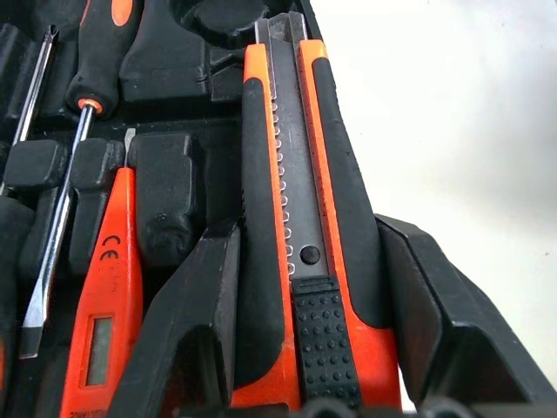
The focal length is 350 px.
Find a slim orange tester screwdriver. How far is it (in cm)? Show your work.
Location: (109, 296)
Endpoints: (81, 289), (143, 302)
Apparent size = sqrt((143 - 81)**2 + (302 - 289)**2) = 63 px
Real size ~ 1.6 cm
Depth = focal length * real size / apparent size = 350 * 1.6 / 63 = 8.9 cm
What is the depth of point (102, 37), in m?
0.14
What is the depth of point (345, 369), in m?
0.07
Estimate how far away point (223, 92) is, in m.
0.13
